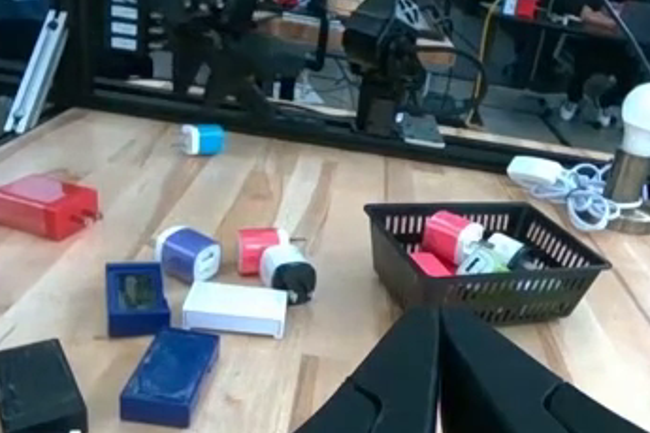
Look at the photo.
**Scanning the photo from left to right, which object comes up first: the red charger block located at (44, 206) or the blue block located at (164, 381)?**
the red charger block

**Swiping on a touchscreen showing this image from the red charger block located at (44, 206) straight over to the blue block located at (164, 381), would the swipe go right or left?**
right

